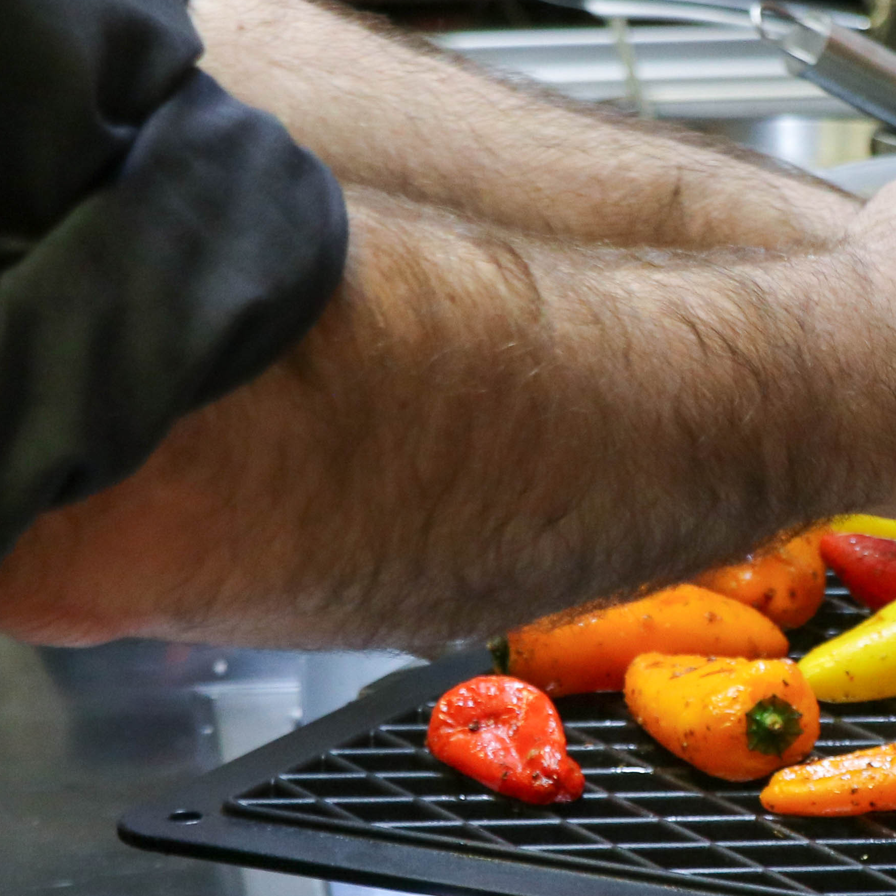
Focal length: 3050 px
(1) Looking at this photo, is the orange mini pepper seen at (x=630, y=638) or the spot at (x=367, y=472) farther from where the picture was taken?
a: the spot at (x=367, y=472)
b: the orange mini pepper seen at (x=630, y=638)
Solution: b
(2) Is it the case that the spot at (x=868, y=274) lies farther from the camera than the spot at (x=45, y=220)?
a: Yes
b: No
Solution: a
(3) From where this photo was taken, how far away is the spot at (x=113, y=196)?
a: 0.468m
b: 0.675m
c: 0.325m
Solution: b
